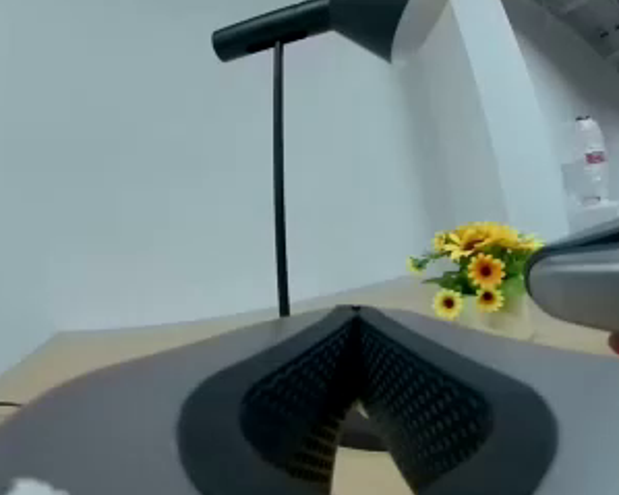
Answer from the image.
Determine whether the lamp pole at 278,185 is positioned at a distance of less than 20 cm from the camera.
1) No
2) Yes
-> 1)
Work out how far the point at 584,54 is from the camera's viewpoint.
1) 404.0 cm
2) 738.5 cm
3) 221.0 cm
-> 3)
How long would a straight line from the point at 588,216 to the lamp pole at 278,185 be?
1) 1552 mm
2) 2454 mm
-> 1)
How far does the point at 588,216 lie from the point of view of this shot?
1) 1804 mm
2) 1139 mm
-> 2)
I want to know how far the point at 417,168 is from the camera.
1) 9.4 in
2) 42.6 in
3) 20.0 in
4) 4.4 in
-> 2)
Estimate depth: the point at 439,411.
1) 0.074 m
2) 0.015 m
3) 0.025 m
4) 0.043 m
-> 1)
